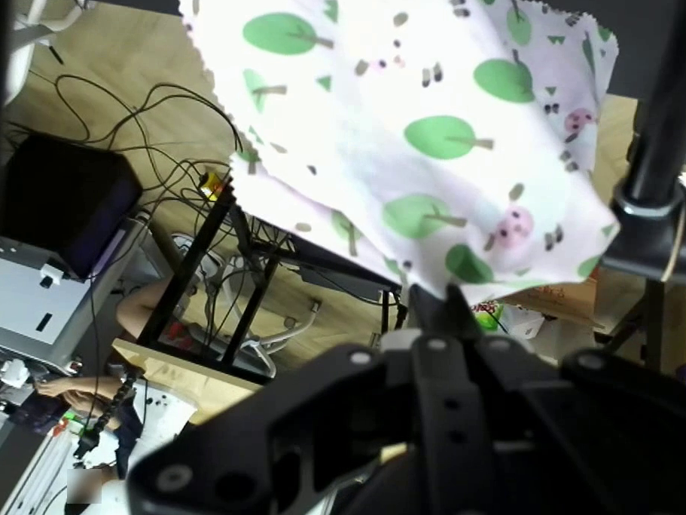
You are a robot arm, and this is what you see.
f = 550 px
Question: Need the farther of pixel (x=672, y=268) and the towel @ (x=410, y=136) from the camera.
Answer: pixel (x=672, y=268)

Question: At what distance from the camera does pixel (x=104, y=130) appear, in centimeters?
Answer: 228.1 cm

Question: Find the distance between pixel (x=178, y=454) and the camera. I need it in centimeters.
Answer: 9.0 cm

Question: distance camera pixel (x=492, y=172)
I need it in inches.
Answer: 6.3 in

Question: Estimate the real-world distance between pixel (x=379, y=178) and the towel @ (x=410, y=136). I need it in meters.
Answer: 0.015 m

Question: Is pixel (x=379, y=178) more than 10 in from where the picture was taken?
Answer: no

